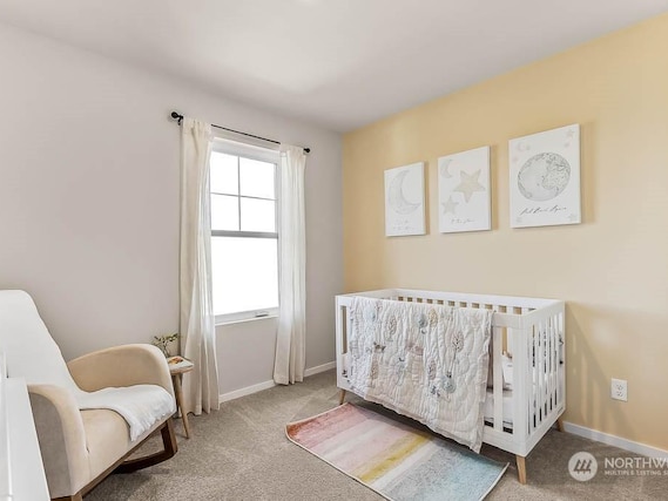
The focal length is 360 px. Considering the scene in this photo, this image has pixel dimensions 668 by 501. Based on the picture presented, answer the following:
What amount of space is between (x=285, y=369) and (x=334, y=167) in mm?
1899

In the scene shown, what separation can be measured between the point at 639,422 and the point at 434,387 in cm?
110

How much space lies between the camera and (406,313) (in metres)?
2.12

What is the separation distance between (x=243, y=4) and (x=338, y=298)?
1.84 metres

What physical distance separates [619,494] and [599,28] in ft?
7.63

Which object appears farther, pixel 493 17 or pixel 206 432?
pixel 206 432

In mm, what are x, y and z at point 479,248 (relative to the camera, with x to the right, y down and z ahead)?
(1041, -16, 2559)

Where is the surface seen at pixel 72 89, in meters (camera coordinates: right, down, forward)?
(-1.50, -0.92, 2.07)

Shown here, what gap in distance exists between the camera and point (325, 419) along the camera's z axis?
2.35 meters

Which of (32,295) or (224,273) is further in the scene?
(224,273)

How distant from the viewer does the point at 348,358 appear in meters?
2.52

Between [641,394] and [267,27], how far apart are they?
9.18 feet

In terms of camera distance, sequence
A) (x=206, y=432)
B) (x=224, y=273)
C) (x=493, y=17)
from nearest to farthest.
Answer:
(x=493, y=17) → (x=206, y=432) → (x=224, y=273)

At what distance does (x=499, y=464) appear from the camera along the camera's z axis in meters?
1.82

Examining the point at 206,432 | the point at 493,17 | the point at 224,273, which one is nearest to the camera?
the point at 493,17

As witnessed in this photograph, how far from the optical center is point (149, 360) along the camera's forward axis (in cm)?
183

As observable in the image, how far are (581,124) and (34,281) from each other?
319 cm

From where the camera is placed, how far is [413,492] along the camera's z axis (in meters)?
1.63

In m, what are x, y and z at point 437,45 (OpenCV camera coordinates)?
(0.60, -1.19, 2.08)

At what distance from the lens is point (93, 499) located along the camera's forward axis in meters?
1.60

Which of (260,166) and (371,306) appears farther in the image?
(260,166)

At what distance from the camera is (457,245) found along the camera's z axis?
8.84 feet

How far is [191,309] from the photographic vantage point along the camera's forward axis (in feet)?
8.07
